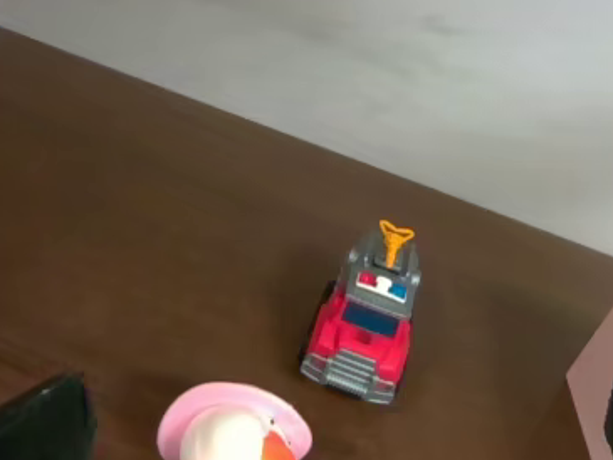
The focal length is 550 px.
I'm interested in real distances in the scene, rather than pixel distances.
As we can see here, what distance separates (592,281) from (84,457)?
55.2 centimetres

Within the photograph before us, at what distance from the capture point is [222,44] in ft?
2.022

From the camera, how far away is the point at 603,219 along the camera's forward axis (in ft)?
1.923

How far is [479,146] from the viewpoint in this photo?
587 millimetres

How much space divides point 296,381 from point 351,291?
69 millimetres

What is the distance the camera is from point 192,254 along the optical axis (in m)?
0.409

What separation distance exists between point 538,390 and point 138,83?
53.5cm

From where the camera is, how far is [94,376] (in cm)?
30.0

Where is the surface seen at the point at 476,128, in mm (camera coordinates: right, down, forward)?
(186, -111, 580)

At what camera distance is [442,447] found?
12.48 inches

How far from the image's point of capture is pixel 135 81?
0.655 m

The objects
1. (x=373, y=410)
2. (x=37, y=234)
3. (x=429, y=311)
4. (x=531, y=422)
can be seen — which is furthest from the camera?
(x=429, y=311)

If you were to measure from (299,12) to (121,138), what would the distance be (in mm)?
227

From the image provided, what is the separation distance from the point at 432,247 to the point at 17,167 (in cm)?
35.7

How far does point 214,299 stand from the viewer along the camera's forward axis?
37.4cm

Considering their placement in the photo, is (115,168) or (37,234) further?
(115,168)

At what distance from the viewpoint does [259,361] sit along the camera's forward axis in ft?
1.107

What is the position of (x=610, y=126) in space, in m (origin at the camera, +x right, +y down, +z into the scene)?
(0.318, -0.108, 0.539)

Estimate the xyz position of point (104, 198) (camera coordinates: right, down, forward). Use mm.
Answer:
(-156, -25, 438)

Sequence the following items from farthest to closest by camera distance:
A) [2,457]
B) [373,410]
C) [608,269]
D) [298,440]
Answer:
[608,269]
[373,410]
[298,440]
[2,457]

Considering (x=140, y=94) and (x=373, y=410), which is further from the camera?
(x=140, y=94)

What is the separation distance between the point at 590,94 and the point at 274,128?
0.348 m

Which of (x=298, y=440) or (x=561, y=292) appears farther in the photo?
(x=561, y=292)
